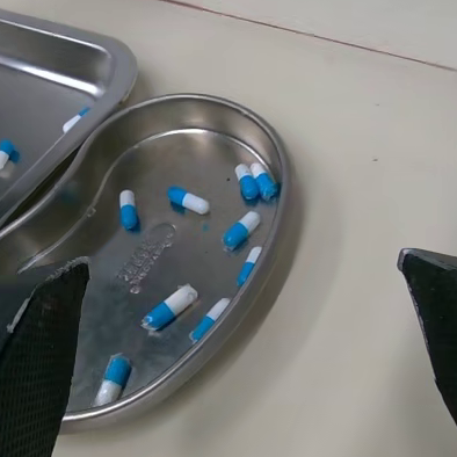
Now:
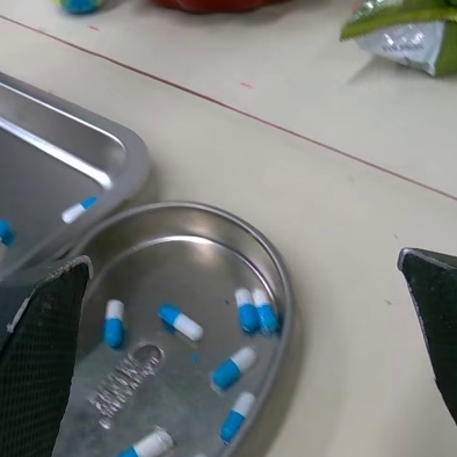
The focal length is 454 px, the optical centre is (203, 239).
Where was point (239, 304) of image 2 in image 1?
[239, 177]
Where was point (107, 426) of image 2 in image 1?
[137, 291]
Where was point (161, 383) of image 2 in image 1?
[178, 252]
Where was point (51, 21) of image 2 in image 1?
out of view
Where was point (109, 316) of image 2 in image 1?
[122, 204]
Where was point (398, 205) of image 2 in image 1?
[377, 76]
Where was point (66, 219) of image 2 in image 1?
[66, 129]
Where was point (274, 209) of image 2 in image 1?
[261, 94]
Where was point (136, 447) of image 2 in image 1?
[166, 301]
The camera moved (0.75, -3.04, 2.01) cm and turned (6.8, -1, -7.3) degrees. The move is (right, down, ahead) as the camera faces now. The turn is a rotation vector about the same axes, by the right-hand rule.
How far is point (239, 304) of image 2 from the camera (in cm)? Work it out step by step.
Match in image 1: (239, 177)
Lens distortion: small
With the camera's turn undone = (239, 177) rotated by (-6.8, 1, 7.3) degrees = (251, 237)
Shift in y = 237 − 304 = -67 px
Pixels from centre = 237 − 239 = -2 px
Depth = (focal length × move down − pixels from centre × move ahead) / shift = (454 × (-3.04) − (-2) × 2.01) / (-67) = (-1380.16 − (-4.02)) / (-67) = -1376.14 / (-67) = 20.5 cm
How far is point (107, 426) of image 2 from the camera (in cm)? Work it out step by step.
Match in image 1: (137, 291)
Lens distortion: small
With the camera's turn undone = (137, 291) rotated by (-6.8, 1, 7.3) degrees = (134, 338)
Shift in y = 338 − 426 = -88 px
Pixels from centre = 338 − 239 = 99 px
Depth = (focal length × move down − pixels from centre × move ahead) / shift = (454 × (-3.04) − 99 × 2.01) / (-88) = (-1380.16 − 198.99) / (-88) = -1579.15 / (-88) = 17.9 cm
